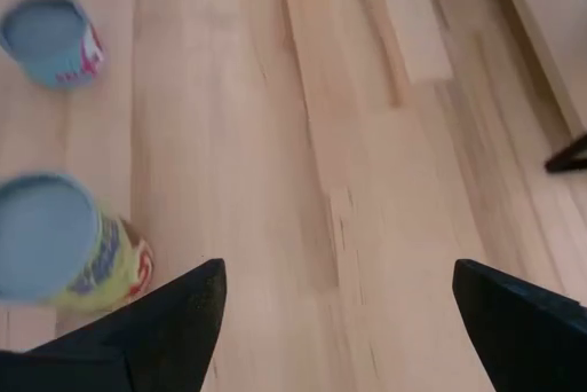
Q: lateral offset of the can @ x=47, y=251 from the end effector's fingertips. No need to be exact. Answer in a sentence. Taken left-right from the claw, the can @ x=47, y=251 is located 14 cm to the left.
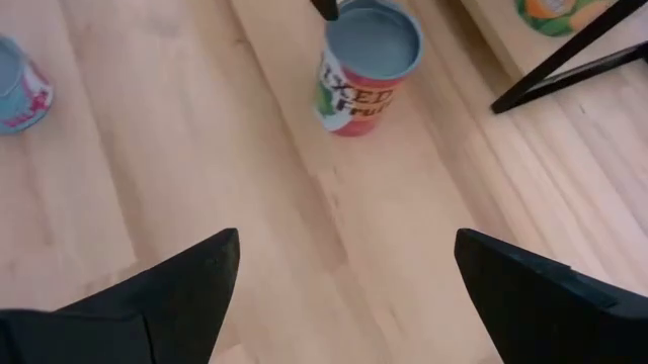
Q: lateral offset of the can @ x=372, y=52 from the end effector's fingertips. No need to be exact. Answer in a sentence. Taken left-right from the claw, the can @ x=372, y=52 is located 2 cm to the right.
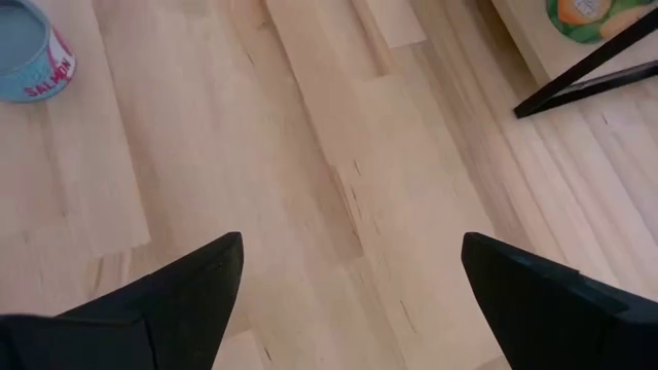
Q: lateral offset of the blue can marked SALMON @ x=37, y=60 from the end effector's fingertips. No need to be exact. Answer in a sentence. Taken left-right from the claw, the blue can marked SALMON @ x=37, y=60 is located 21 cm to the left.
